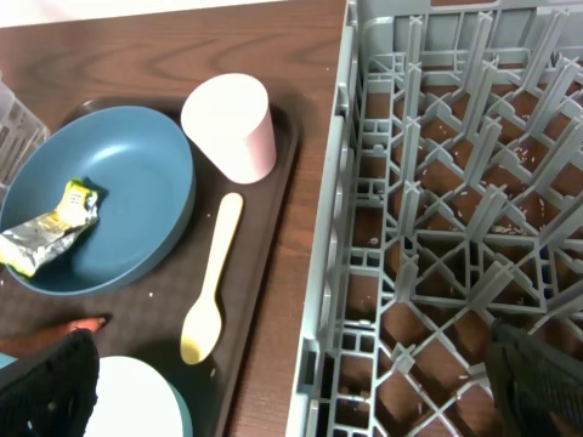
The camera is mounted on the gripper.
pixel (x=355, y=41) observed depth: 33 cm
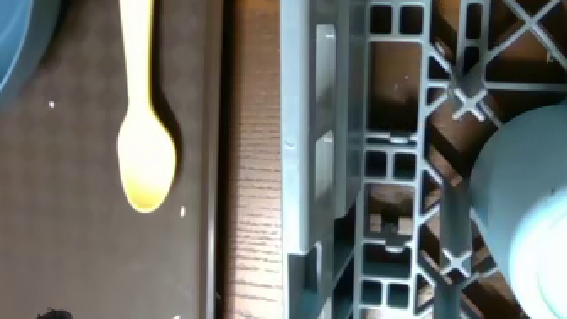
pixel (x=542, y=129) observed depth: 20 cm
